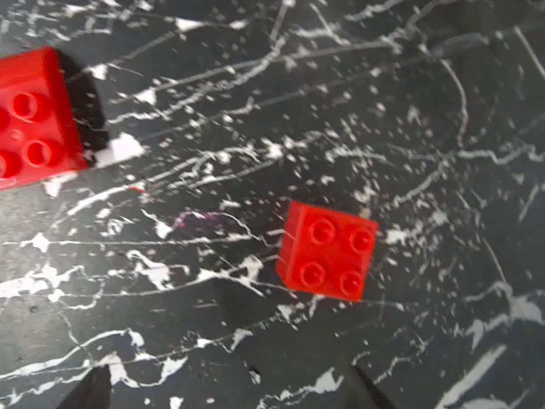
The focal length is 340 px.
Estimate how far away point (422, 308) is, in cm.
16.4
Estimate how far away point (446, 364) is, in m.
0.168
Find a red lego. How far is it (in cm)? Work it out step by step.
Pixel: (14, 101)
Edge pixels: (2, 58), (34, 180)
Size in pixels = √((34 − 2)² + (180 − 58)²) = 126 px
True size ≈ 4.4 cm
Depth = focal length × true size ÷ size in pixels = 340 × 4.4 ÷ 126 = 11.9 cm
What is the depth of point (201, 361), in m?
0.157
